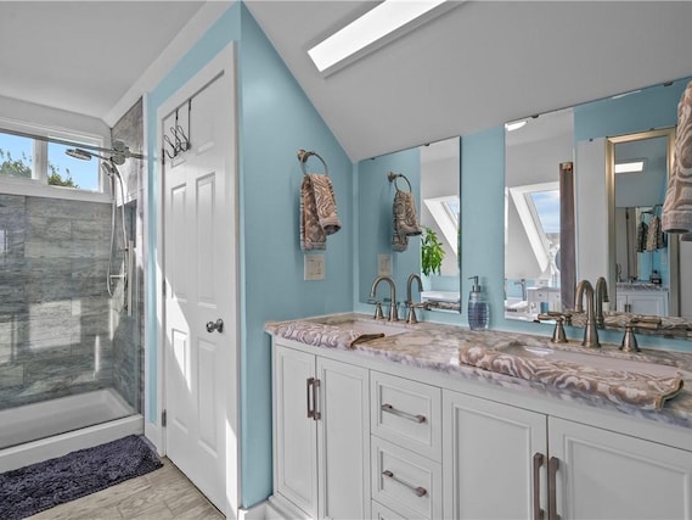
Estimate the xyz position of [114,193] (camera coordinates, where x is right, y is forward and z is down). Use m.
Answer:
(-1.97, 3.28, -0.57)

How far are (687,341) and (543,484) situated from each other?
72cm

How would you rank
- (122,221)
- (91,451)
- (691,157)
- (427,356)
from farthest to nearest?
1. (122,221)
2. (91,451)
3. (427,356)
4. (691,157)

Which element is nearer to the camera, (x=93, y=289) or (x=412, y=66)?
(x=412, y=66)

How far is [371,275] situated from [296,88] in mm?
1067

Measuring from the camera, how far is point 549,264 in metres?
1.45

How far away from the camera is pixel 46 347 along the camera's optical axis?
311 centimetres

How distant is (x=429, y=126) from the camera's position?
176cm

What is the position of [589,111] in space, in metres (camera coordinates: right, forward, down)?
(0.91, 1.35, -0.55)

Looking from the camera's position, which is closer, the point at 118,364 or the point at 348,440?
the point at 348,440

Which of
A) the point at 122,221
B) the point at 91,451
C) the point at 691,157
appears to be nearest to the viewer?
the point at 691,157

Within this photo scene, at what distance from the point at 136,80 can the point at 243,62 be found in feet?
4.60

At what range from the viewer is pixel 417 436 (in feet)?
3.96

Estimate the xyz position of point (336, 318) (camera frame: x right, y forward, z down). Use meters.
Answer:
(-0.05, 2.04, 0.32)

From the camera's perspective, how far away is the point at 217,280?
1897 mm

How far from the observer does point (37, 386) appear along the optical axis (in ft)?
10.0

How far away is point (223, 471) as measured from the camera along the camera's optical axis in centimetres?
186

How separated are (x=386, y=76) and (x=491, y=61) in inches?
18.3

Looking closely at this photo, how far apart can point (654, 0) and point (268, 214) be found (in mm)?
1598

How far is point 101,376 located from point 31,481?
112cm

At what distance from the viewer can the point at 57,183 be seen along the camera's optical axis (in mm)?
3150

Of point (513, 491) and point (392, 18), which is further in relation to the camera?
point (392, 18)

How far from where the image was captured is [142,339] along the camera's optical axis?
2.76 meters
